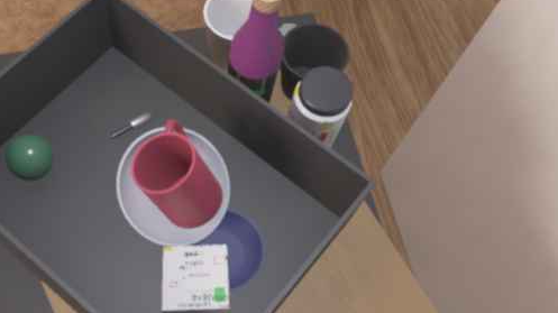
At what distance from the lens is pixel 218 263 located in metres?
0.699

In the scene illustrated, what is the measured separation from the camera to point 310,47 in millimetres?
872

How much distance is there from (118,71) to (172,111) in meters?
0.096

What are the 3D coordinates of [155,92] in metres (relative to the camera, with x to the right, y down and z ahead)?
(-0.164, -0.086, 0.851)

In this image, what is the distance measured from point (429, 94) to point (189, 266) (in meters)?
1.201

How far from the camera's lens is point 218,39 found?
0.815m

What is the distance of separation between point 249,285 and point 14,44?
87.2cm

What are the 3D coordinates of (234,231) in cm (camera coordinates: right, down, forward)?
(-5.4, 9.1, 77.4)

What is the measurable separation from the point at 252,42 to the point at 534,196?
0.578m

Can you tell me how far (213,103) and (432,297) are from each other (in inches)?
33.63

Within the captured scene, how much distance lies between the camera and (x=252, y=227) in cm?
76.3

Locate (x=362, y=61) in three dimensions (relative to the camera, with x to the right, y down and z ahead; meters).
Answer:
(0.218, -0.253, 1.776)

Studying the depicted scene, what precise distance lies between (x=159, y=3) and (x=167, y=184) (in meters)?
0.710

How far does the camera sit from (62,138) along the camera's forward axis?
801mm

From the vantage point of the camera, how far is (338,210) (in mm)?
797

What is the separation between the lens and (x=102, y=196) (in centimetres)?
77.4

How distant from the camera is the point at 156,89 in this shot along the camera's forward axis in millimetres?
853

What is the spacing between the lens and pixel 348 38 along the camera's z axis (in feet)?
5.914
